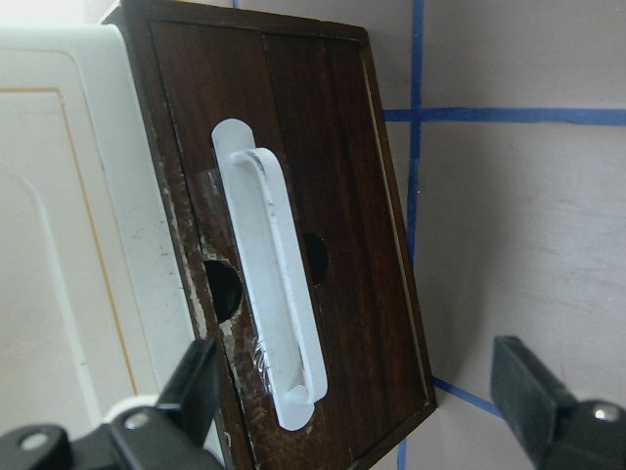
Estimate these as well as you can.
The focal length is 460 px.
<question>Find the left/right offset of the handle at 269,294 relative to the tips of the gripper. Tell me briefly.</question>
<answer>Maybe 4.6 cm left.</answer>
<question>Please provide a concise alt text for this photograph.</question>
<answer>A robot gripper is positioned above a white handle lying on a dark wooden surface, beside a white object and a taped floor or tabletop.</answer>
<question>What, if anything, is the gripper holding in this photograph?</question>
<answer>The gripper does not appear to be holding anything, as its fingers are spread apart.</answer>
<question>How far in the gripper's pointing direction does the handle at 269,294 lie beyond the fingertips? Tell me briefly.</question>
<answer>Roughly 12.3 cm ahead of the tips.</answer>
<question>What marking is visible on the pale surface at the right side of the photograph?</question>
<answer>Crossing lines of blue tape</answer>
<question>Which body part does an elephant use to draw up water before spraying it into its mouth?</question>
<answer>An elephant uses its trunk to draw up water.</answer>
